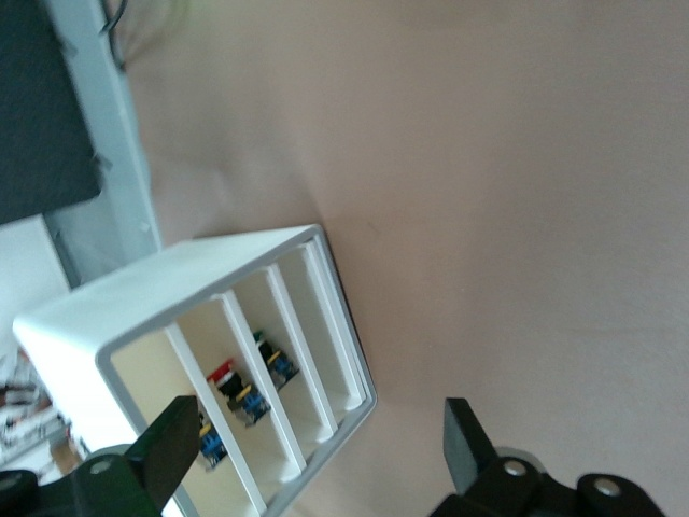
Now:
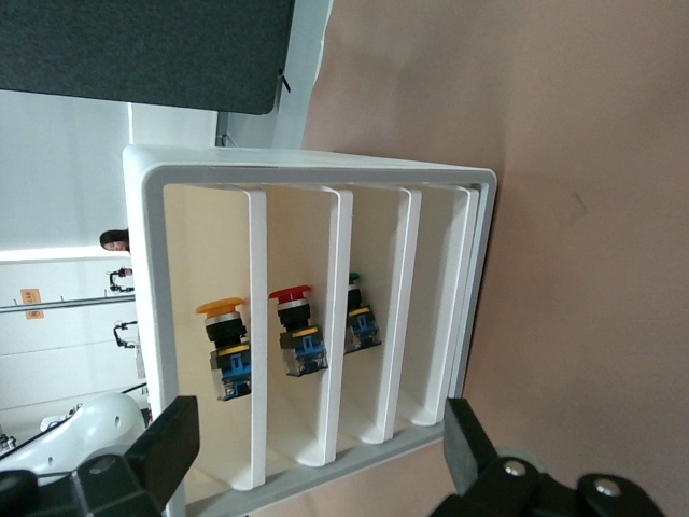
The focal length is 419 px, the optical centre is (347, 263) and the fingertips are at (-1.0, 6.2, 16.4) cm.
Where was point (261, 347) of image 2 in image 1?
[220, 419]
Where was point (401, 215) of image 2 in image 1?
[270, 284]
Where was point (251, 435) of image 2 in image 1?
[241, 482]
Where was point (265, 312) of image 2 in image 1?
[212, 396]
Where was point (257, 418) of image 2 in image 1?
[240, 468]
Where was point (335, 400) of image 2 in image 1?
[286, 425]
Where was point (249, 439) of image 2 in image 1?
[241, 486]
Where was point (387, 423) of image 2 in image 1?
[329, 420]
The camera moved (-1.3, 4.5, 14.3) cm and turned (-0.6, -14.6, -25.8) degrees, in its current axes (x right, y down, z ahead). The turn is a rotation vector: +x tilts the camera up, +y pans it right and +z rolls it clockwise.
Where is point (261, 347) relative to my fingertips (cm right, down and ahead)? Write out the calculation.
Match in image 1: (220, 419)
Lens distortion: small, but there's too little parallax to triangulate reliably
Depth by eye ≈ 30.9 cm
Right of the camera = (x - centre x) * depth / focal length = (261 - 347) * 30.9 / 419 = -6.3 cm
Down from the camera = (y - centre y) * depth / focal length = (347 - 263) * 30.9 / 419 = 6.2 cm
Offset = (right, down, depth) - fingertips = (-6.3, 6.2, 30.9) - (-1.0, 6.2, 16.4) = (-5.3, 0.0, 14.5) cm
Is that point where the fingertips would close? no
